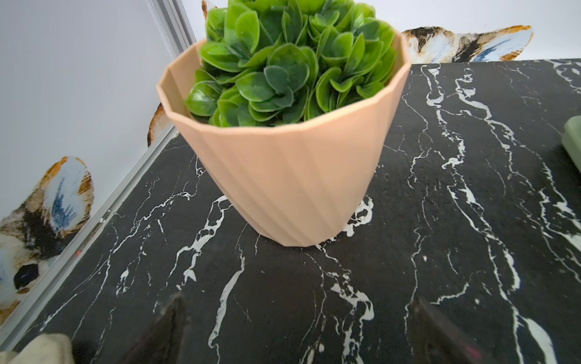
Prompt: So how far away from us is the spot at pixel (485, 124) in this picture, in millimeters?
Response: Depth: 246 millimeters.

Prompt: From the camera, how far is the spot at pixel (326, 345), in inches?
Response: Close to 5.7 inches.

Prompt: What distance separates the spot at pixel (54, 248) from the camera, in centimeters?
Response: It's roughly 27.2 centimeters from the lens.

